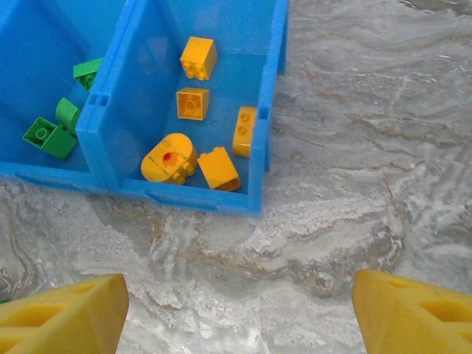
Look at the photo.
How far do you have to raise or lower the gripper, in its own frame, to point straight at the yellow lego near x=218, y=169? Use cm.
The gripper should go 4.9 cm down.
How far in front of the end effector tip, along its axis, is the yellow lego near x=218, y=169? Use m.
About 0.205 m.
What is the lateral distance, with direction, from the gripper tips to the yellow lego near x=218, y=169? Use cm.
1.9 cm left, roughly.
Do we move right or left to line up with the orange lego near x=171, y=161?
For the orange lego near x=171, y=161, it's left.
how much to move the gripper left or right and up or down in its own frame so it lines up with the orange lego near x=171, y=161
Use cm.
It's 7.1 cm left and 4.5 cm down in the gripper's frame.
